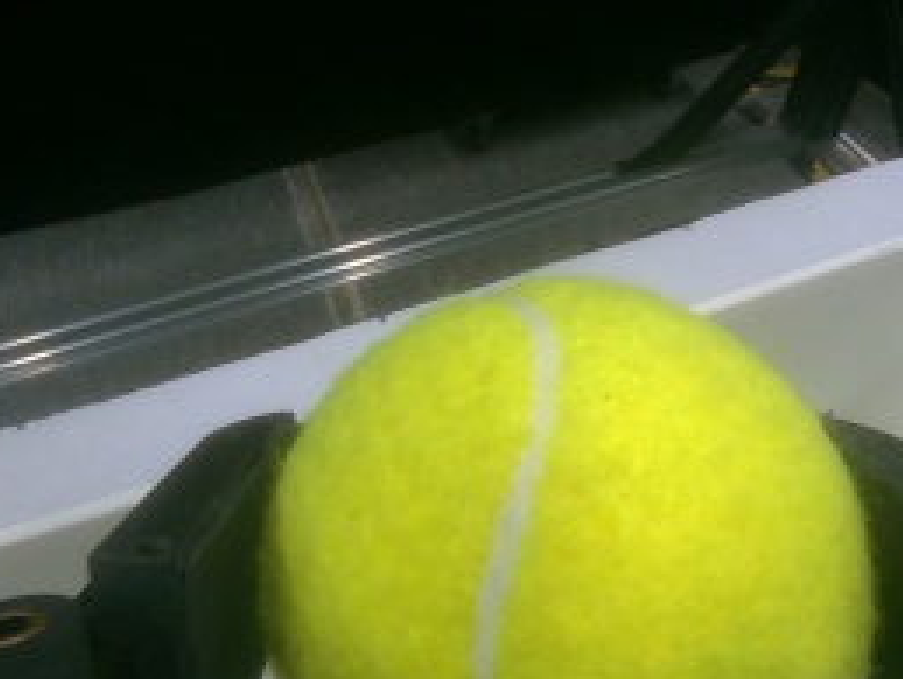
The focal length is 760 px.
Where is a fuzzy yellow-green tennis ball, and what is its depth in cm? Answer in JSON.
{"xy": [568, 610], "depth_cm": 6.4}
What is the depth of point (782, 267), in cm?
28.5
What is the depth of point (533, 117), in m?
1.432
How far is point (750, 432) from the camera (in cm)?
7.2
